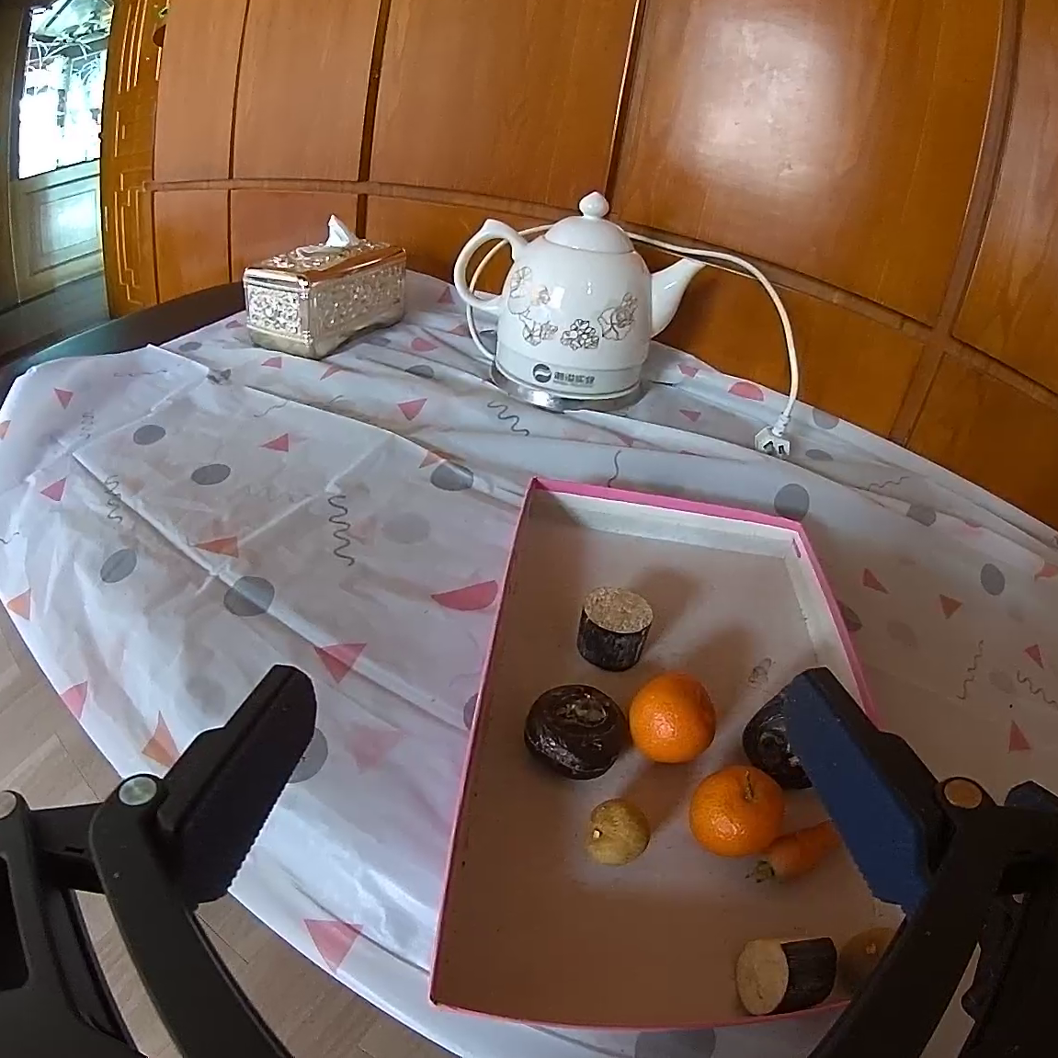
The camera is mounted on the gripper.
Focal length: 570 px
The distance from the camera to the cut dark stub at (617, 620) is 261 mm.
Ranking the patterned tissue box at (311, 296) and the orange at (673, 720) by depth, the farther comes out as the patterned tissue box.
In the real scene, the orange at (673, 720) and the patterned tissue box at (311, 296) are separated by 501 mm, point to point.
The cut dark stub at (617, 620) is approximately 32 mm in width.
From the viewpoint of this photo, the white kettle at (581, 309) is 458 mm away.
